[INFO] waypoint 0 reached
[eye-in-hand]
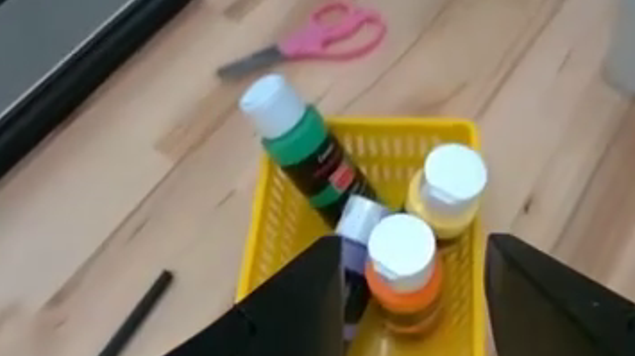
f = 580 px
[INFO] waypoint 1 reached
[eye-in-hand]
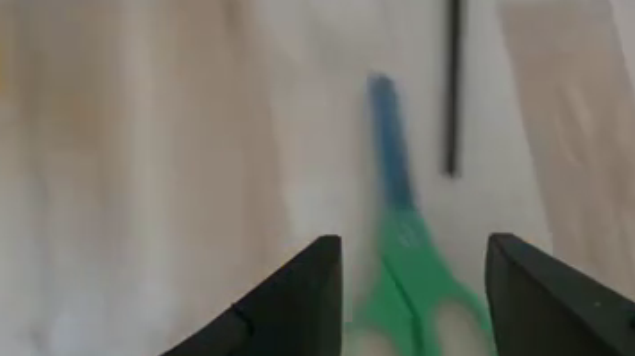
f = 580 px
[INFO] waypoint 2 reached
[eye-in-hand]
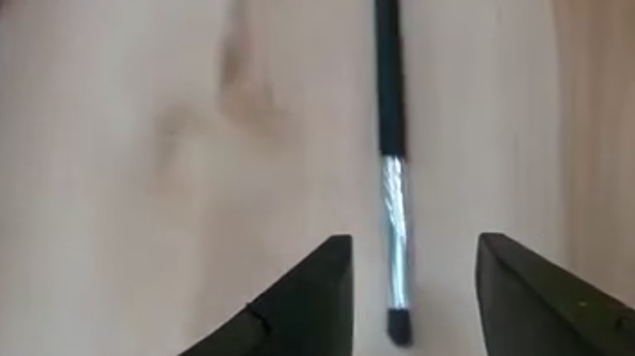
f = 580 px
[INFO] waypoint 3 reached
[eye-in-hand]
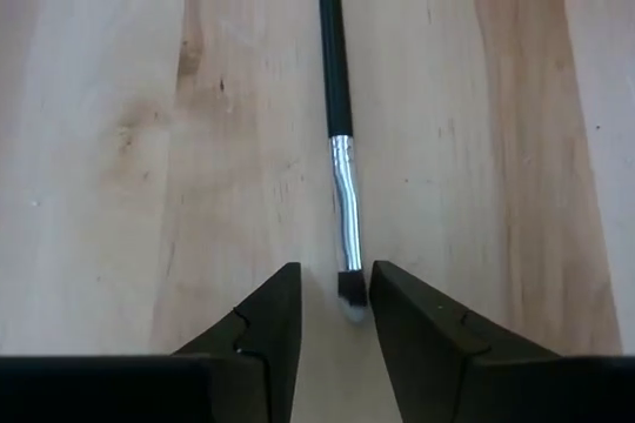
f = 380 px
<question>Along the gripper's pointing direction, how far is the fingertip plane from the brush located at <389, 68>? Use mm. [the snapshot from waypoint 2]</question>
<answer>The brush located at <389, 68>: 75 millimetres.</answer>
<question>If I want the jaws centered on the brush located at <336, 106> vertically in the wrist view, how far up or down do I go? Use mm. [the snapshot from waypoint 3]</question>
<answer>A correction of 47 millimetres up.</answer>
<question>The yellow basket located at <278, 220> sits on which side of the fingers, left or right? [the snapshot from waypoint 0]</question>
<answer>The yellow basket located at <278, 220>? left.</answer>
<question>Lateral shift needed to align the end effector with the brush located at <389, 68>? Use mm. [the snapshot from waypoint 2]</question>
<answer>Looks like 5 millimetres left.</answer>
